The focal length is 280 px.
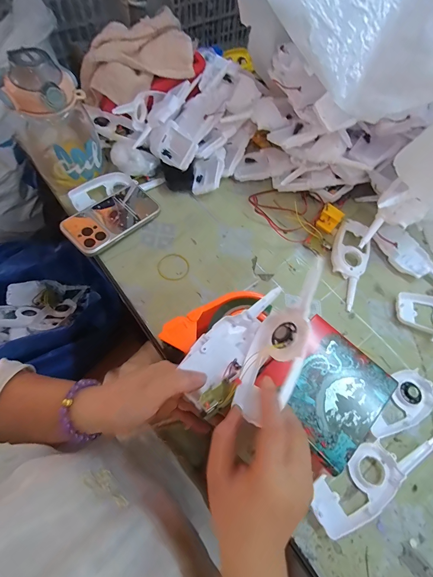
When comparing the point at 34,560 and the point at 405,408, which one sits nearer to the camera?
the point at 34,560

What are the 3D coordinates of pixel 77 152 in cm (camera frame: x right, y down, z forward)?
(-21.4, -21.0, 43.4)

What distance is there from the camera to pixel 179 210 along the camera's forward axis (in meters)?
0.495

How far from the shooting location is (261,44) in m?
0.463

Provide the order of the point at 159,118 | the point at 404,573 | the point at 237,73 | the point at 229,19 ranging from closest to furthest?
1. the point at 404,573
2. the point at 159,118
3. the point at 237,73
4. the point at 229,19

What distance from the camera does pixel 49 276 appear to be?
0.613m

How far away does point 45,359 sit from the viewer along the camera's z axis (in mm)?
521

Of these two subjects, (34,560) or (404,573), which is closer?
(34,560)

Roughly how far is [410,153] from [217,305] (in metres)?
0.304

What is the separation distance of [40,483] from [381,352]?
1.378ft

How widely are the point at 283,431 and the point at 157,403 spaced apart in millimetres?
113

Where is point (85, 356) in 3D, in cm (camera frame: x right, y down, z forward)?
(-26.7, 13.8, 56.9)

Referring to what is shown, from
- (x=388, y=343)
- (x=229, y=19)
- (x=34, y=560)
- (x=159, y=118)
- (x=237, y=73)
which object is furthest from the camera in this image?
(x=229, y=19)

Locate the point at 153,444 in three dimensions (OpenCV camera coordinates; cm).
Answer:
(-8.6, 21.3, 38.4)

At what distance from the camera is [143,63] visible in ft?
1.575

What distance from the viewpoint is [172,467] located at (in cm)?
36.7

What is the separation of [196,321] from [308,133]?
1.189 feet

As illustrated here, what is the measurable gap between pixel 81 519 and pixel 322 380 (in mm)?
238

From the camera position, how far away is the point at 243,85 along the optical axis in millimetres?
500

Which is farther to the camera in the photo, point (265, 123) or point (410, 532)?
point (265, 123)

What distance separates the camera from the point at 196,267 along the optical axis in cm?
44.4

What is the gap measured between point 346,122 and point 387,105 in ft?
0.343

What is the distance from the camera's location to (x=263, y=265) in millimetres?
454
